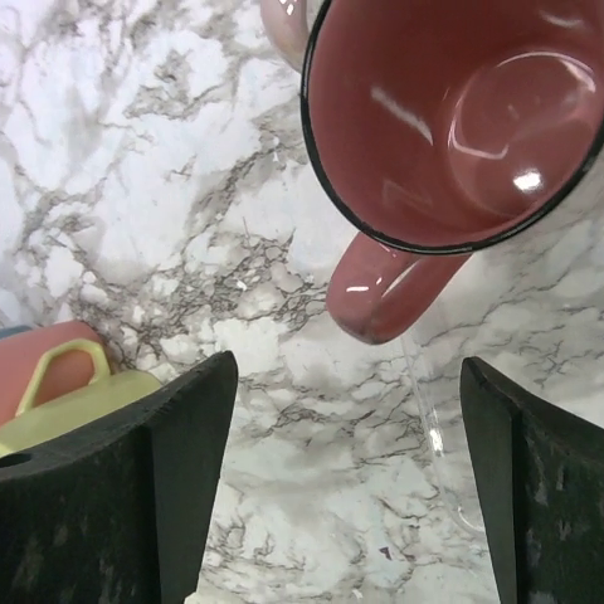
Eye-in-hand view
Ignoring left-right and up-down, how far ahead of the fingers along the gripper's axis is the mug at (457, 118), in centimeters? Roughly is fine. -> 13
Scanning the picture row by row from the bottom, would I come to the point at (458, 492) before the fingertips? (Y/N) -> Y
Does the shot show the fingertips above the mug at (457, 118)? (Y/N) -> N
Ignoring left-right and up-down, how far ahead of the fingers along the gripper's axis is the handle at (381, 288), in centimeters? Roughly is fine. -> 2
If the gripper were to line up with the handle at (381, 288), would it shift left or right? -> right
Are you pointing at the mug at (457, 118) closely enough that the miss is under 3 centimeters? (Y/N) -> N
